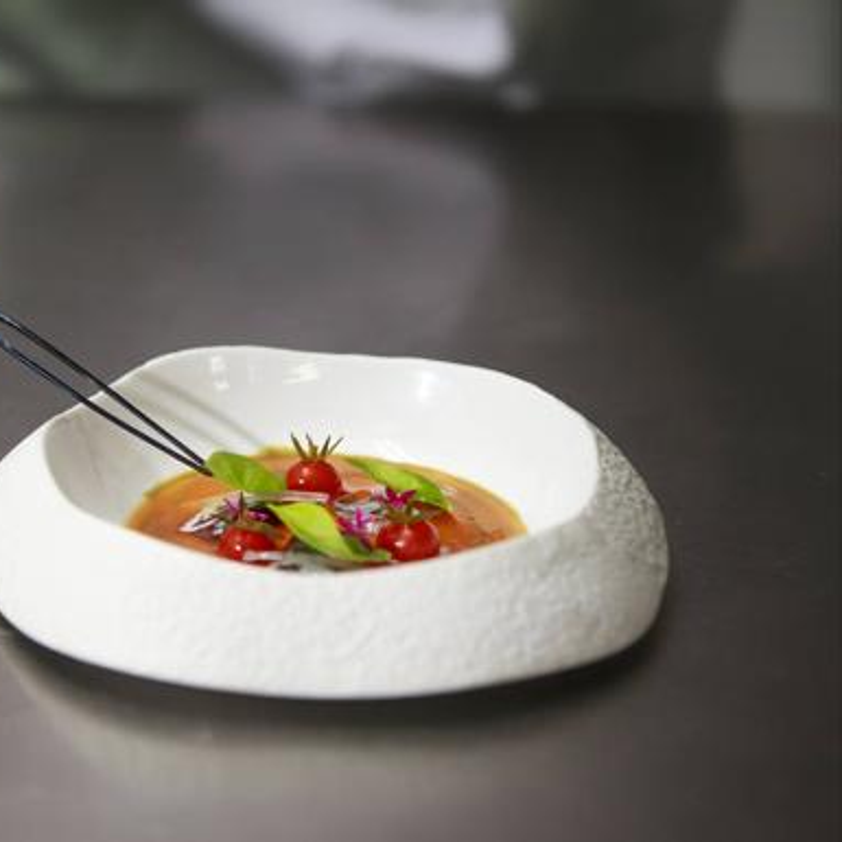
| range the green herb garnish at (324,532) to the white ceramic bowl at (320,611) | 3.9 centimetres |
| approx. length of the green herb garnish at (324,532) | 4.3 centimetres |
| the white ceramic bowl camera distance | 93.1 centimetres |
